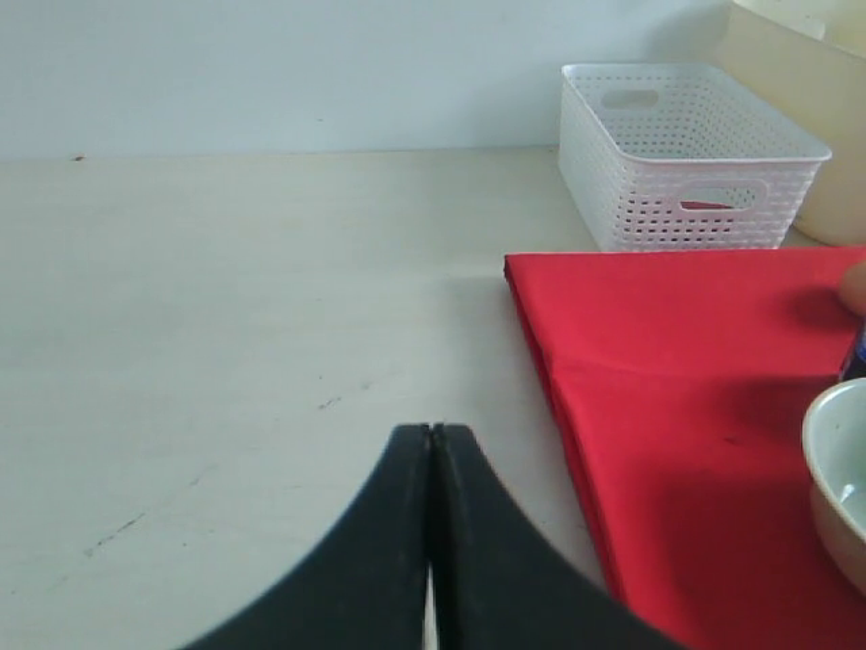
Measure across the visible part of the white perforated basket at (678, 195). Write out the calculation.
Actual span ≈ 22.5 cm
Opposite edges: (559, 157), (828, 157)
Span in pixels = 828 - 559 = 269 px
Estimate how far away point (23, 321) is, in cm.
44.0
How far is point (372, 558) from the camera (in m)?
0.075
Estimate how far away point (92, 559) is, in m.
0.300
